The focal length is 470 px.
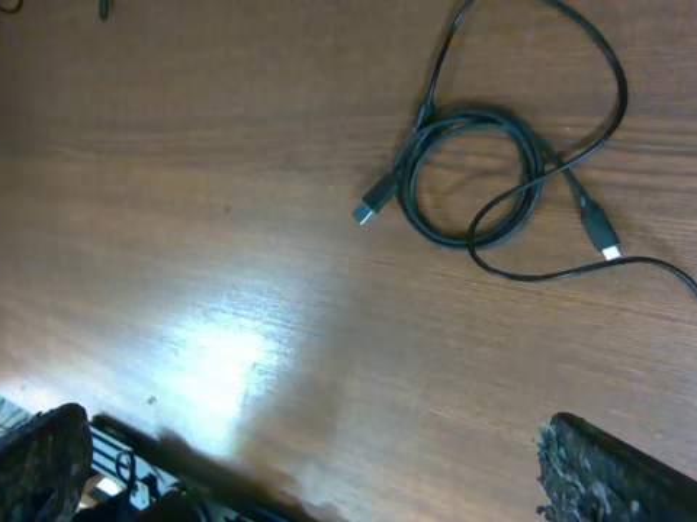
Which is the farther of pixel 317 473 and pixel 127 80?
pixel 127 80

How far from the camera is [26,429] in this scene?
0.245ft

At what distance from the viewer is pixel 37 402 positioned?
653 mm

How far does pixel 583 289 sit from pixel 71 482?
279 mm

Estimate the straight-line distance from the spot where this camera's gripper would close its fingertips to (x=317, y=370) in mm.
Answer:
307

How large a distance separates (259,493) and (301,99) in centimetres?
36.9

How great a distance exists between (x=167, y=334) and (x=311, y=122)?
274mm

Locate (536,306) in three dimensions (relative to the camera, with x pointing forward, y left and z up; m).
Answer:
(0.302, -0.117, -0.029)

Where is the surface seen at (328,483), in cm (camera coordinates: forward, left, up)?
(41.1, 1.8, -19.5)

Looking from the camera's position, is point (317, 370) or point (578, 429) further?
point (317, 370)

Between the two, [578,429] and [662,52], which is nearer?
[578,429]

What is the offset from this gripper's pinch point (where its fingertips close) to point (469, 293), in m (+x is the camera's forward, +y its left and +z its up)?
(0.226, -0.086, 0.013)

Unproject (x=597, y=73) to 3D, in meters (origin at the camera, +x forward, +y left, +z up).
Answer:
(0.265, -0.136, 0.103)

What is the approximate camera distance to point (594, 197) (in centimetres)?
27.6

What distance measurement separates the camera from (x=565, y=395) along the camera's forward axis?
0.303m

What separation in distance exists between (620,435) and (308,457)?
0.246 m

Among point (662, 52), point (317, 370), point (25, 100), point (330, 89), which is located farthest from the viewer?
point (25, 100)

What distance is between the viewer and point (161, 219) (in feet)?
1.499

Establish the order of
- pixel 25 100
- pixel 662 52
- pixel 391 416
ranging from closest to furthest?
1. pixel 662 52
2. pixel 391 416
3. pixel 25 100

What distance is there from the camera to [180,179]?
0.435m

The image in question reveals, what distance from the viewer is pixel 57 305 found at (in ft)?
1.908

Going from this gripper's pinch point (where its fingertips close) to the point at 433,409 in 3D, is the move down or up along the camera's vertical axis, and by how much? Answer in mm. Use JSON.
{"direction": "down", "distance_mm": 74}

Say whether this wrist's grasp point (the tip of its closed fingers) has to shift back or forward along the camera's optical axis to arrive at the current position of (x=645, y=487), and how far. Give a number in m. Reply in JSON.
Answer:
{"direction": "back", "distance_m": 0.026}

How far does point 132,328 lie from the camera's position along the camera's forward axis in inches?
20.09

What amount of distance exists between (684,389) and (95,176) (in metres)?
0.541

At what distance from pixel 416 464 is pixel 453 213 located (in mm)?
195

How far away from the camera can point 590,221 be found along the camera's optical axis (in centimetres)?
27.4
